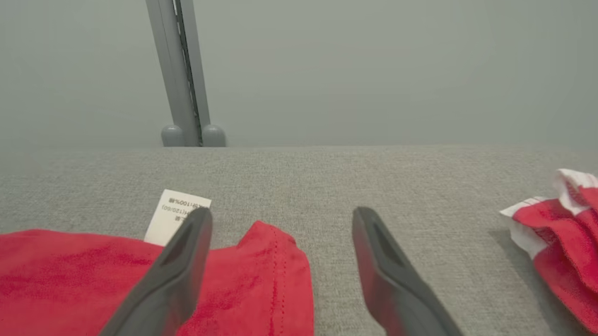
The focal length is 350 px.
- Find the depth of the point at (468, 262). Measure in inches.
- The z-distance from the camera to the point at (468, 262) is 6.9 in.
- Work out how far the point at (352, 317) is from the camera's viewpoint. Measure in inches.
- The camera sees the point at (352, 317) at a depth of 5.6 in.
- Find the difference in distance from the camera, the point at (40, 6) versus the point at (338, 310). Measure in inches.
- How much farther the point at (40, 6) is than the point at (338, 310) from the camera: 13.6 in.
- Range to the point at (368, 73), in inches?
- The depth of the point at (368, 73) is 22.0 in.
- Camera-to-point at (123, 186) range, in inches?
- The z-distance from the camera to the point at (123, 186) is 9.1 in.
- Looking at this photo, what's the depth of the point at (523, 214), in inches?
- The camera is separated from the point at (523, 214) by 6.9 in.
